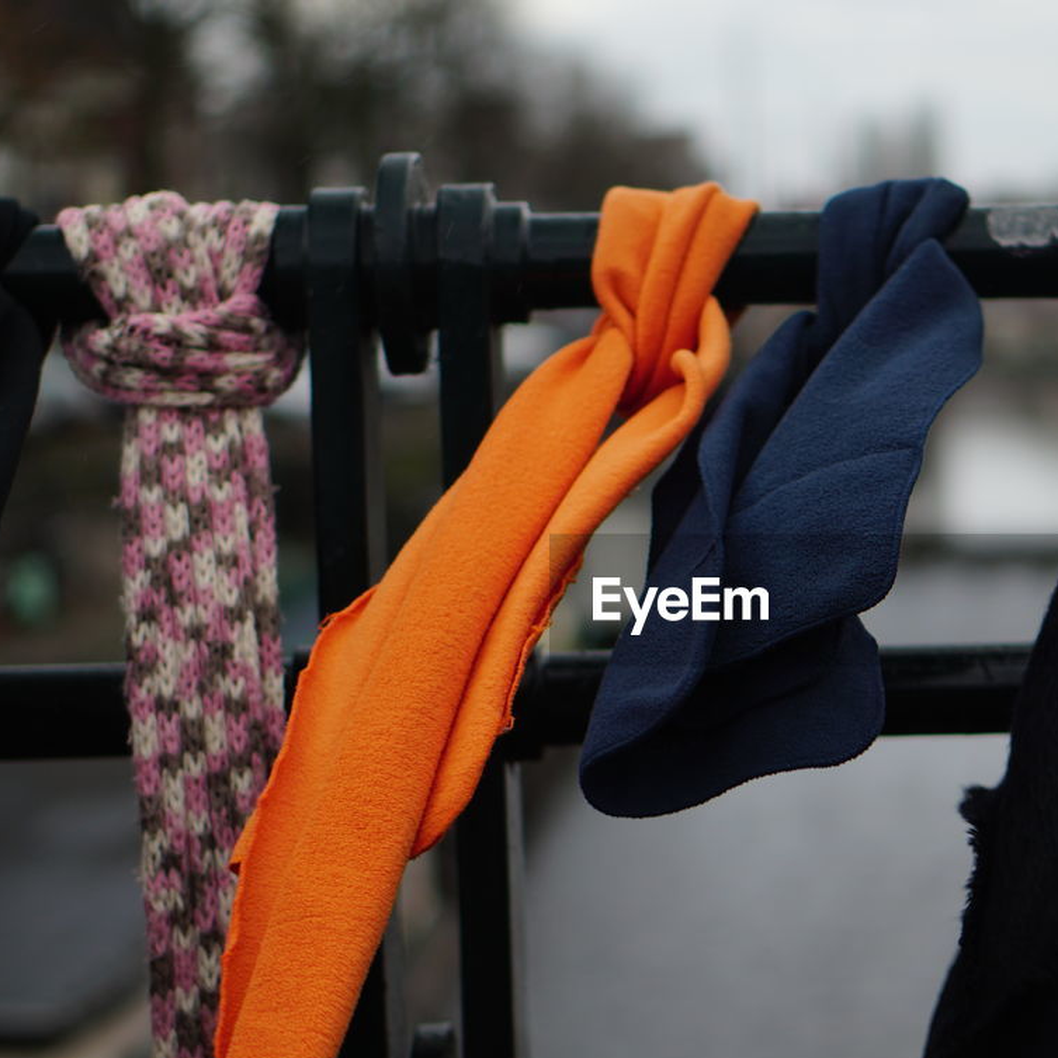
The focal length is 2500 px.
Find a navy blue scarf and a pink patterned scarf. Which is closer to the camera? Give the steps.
Navy blue scarf: pixel (793, 520), depth ≈ 133.5 cm
Pink patterned scarf: pixel (194, 595), depth ≈ 148.6 cm
Depths: 133.5 < 148.6
Answer: navy blue scarf
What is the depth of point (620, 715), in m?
1.30
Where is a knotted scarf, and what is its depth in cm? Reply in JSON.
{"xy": [447, 666], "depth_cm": 134.7}
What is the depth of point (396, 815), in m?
1.31
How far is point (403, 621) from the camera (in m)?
1.36
